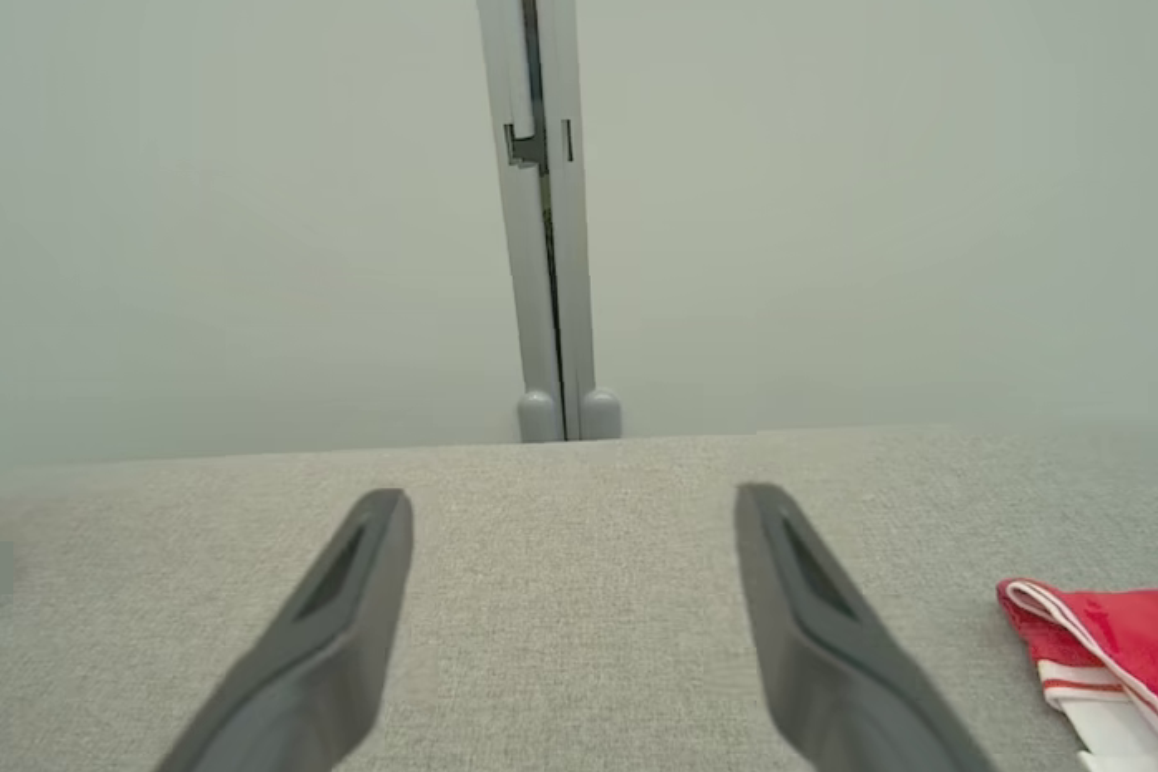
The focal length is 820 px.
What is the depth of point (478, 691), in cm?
31.5
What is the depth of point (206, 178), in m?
0.763
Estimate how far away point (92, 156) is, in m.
0.759
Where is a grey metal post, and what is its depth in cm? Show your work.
Pixel: (535, 183)
Endpoints: (497, 149), (583, 140)
Apparent size = √((583 - 497)² + (149 - 140)²) = 86 px
True size ≈ 7.7 cm
Depth = focal length × true size / apparent size = 820 × 7.7 / 86 = 73.4 cm
